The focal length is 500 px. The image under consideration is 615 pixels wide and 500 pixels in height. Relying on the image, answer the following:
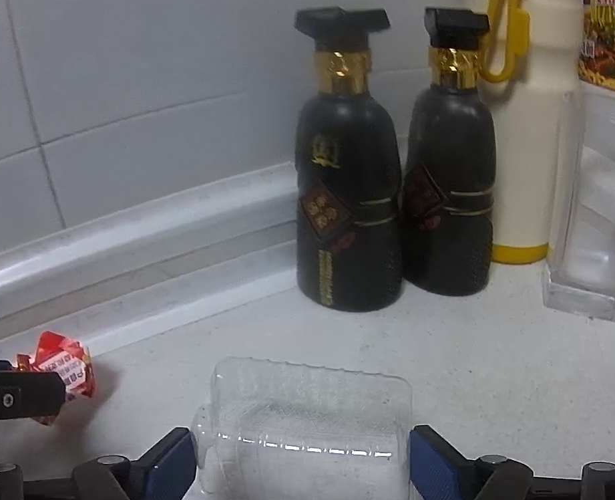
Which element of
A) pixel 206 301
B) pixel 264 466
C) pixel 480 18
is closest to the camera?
pixel 264 466

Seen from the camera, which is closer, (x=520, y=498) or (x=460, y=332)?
(x=520, y=498)

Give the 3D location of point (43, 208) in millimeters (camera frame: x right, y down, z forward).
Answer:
(-134, -24, 228)

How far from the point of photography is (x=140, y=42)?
0.221 m

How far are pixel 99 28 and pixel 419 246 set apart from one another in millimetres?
194

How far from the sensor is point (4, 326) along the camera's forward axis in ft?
0.734

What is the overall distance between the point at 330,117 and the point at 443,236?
8.2 cm

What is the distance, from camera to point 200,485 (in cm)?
13.7

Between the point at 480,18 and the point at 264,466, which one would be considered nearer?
the point at 264,466

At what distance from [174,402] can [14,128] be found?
0.153m

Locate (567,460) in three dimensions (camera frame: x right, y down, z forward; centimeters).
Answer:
(9.6, 7.4, 15.2)

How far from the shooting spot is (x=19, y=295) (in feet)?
0.748

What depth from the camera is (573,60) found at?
0.754 ft

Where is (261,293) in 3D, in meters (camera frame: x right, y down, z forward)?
(-0.024, 0.022, 0.257)

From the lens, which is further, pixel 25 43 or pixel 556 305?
pixel 556 305

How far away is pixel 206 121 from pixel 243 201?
0.156 ft

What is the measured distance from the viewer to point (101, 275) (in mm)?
246

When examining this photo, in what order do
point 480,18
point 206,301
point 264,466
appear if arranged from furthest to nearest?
1. point 206,301
2. point 480,18
3. point 264,466

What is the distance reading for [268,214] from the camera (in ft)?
0.899

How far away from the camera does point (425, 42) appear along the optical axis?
282 millimetres

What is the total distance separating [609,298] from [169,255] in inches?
9.28

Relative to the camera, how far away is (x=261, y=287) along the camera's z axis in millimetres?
263

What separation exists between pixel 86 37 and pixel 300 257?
155 mm
